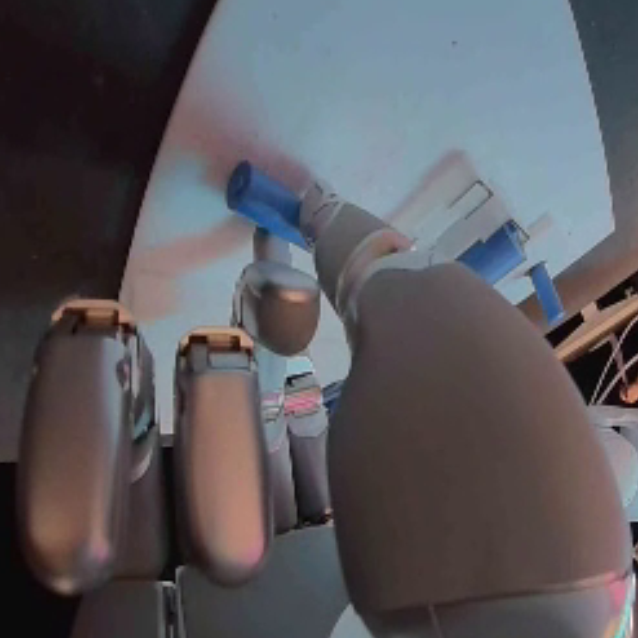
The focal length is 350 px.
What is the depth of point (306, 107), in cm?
10.0
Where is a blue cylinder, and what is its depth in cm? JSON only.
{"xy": [264, 202], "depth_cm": 11.0}
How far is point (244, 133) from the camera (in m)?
0.10
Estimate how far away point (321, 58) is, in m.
0.09
